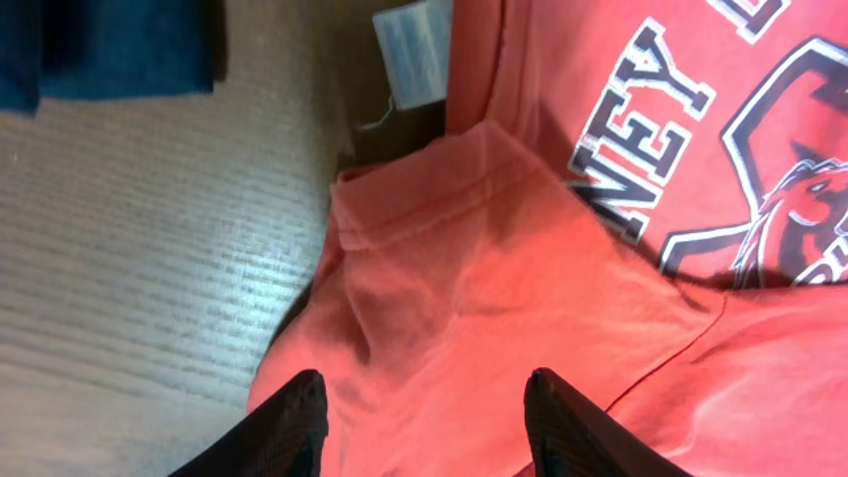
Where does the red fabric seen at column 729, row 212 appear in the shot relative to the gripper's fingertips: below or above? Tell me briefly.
The red fabric seen at column 729, row 212 appears above the gripper's fingertips in the shot.
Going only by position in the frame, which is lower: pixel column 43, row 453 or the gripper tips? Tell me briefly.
In the frame, pixel column 43, row 453 appears lower than the gripper tips.
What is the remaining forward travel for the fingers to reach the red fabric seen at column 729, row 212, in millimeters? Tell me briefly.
I'd say 103mm.
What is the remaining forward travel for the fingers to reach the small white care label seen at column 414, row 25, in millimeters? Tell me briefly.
I'd say 93mm.
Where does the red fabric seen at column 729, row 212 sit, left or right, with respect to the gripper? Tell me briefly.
Right, I think.
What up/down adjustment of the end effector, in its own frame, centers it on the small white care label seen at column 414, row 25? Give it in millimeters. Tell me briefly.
It's 73mm up in the gripper's frame.
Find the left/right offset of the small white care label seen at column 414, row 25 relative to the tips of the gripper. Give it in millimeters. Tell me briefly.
Should be 4mm left.
